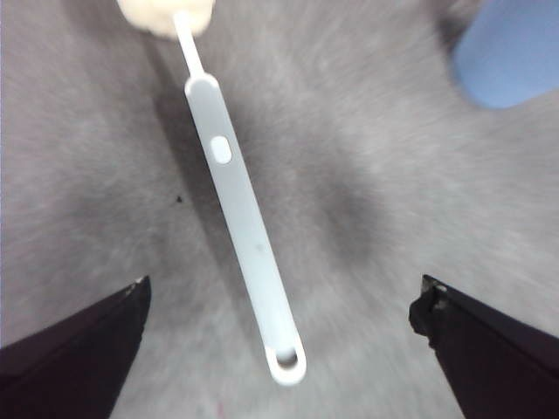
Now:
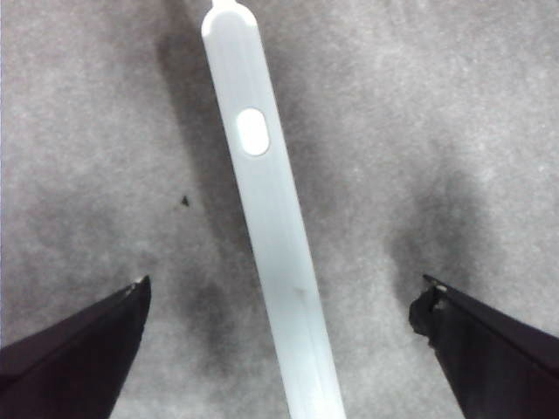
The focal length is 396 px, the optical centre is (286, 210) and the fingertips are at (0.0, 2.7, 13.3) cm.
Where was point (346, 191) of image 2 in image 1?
[285, 186]
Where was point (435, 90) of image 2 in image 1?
[337, 117]
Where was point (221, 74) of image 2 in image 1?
[199, 117]
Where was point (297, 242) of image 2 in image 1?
[255, 217]
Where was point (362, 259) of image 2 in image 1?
[300, 228]
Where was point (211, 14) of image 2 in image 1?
[190, 80]
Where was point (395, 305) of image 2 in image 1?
[323, 257]
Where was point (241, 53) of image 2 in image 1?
[210, 104]
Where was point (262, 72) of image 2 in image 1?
[224, 114]
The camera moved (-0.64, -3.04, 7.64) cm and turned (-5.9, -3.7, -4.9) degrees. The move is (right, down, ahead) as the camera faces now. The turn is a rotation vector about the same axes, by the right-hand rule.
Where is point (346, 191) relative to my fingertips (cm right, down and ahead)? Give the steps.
Match in image 1: (285, 186)
Lens distortion: small
Corrected for the turn = (285, 186) rotated by (5.9, 3.7, 4.9) degrees = (315, 146)
Shift in y = 146 - 191 = -45 px
Pixels from centre = 146 - 210 = -64 px
Depth = (focal length × move down - pixels from centre × move ahead) / shift = (396 × (-3.04) - (-64) × 7.64) / (-45) = (-1203.84 - (-488.96)) / (-45) = -714.88 / (-45) = 15.9 cm
Right of the camera = (x - centre x) × depth / focal length = (346 - 286) × 15.9 / 396 = 2.4 cm
Down from the camera = (y - centre y) × depth / focal length = (191 - 210) × 15.9 / 396 = -0.8 cm
From the fingertips = (right, down, depth) - fingertips = (2.4, -0.8, 15.9) - (0.0, 2.7, 13.3) = (2.4, -3.5, 2.6) cm
If I closed now, would that point be between the fingertips? no
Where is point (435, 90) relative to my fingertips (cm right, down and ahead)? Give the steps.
Match in image 1: (337, 117)
Lens distortion: small
Corrected for the turn = (337, 117) rotated by (5.9, 3.7, 4.9) degrees = (375, 78)
Shift in x = 375 - 435 = -60 px
Pixels from centre = 375 - 286 = 89 px
Depth = (focal length × move right - pixels from centre × move ahead) / shift = (396 × (-0.64) - 89 × 7.64) / (-60) = (-253.44 - 679.96) / (-60) = -933.4 / (-60) = 15.6 cm
Right of the camera = (x - centre x) × depth / focal length = (435 - 286) × 15.6 / 396 = 5.9 cm
Down from the camera = (y - centre y) × depth / focal length = (90 - 210) × 15.6 / 396 = -4.7 cm
From the fingertips = (right, down, depth) - fingertips = (5.9, -4.7, 15.6) - (0.0, 2.7, 13.3) = (5.9, -7.4, 2.3) cm
If I closed now, would that point be between the fingertips? no
